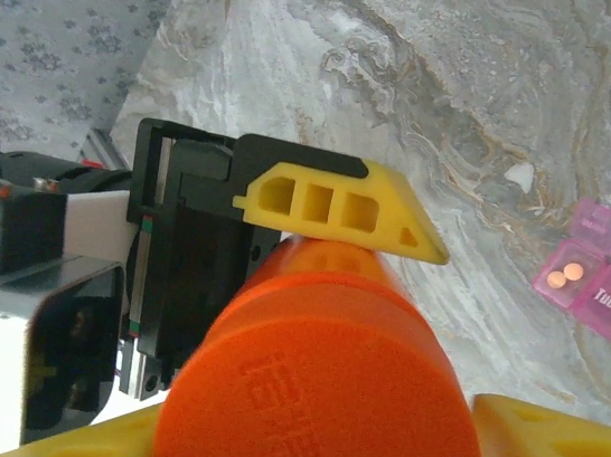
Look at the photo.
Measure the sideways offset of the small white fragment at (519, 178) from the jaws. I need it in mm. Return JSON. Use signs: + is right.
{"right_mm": 135}
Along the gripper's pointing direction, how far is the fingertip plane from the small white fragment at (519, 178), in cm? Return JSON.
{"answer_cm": 23.1}
